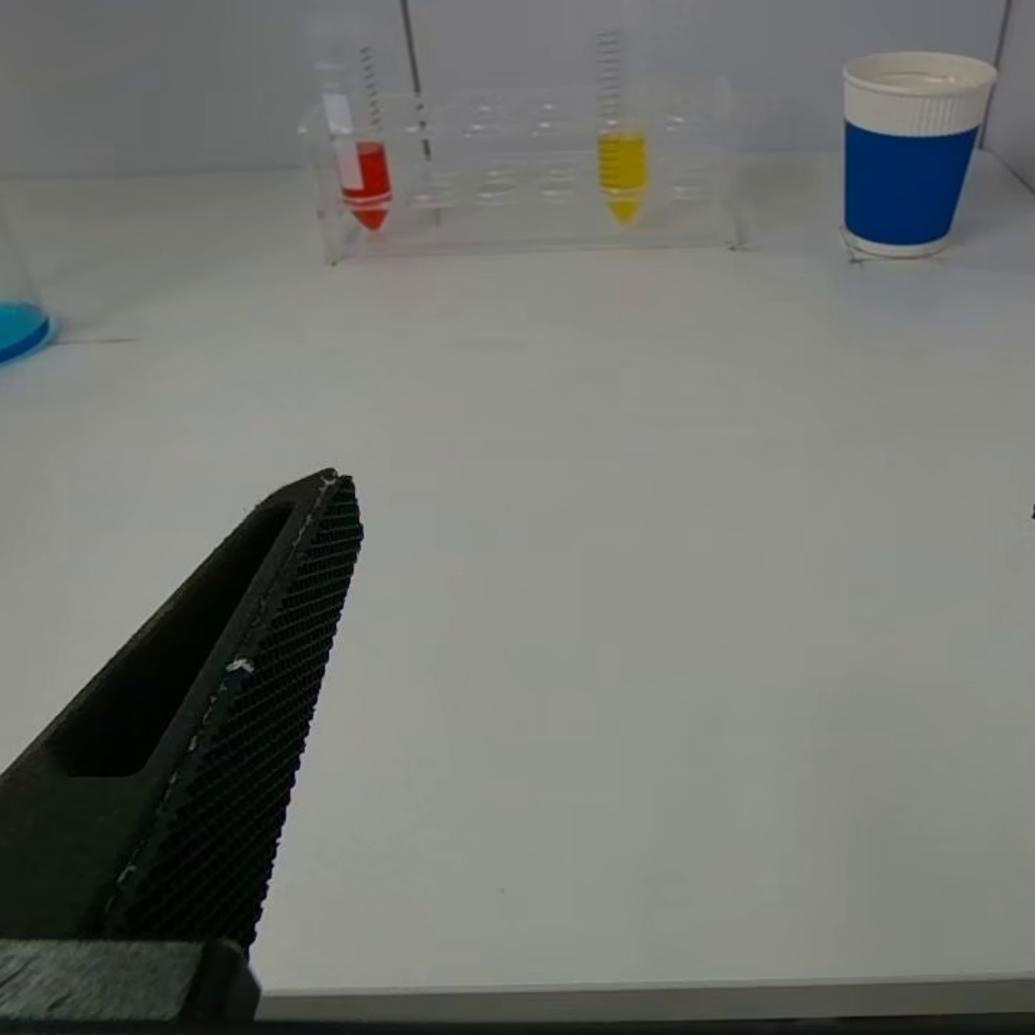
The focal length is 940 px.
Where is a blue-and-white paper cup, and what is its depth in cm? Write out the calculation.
Position in the image: (916, 95)
Edges: (845, 154), (971, 154)
Apparent size = 971 - 845 = 126 px
Real size ~ 6.3 cm
Depth = focal length * real size / apparent size = 940 * 6.3 / 126 = 47.0 cm
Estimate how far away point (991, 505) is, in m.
0.35
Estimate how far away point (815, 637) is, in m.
0.30
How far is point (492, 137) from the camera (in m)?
0.66
